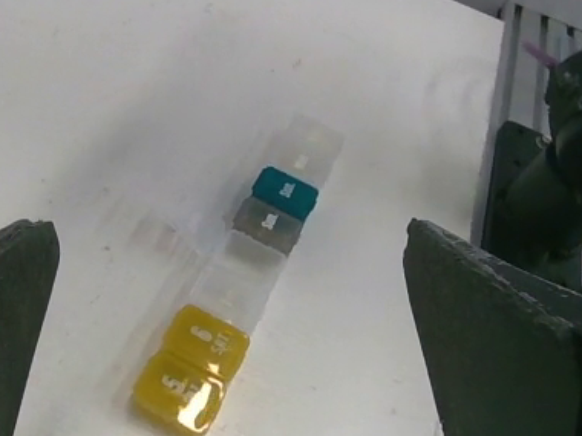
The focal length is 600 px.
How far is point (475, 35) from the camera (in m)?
0.583
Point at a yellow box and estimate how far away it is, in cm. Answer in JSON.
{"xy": [179, 395], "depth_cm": 29.0}
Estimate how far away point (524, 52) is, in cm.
58.5
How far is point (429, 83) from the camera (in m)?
0.522
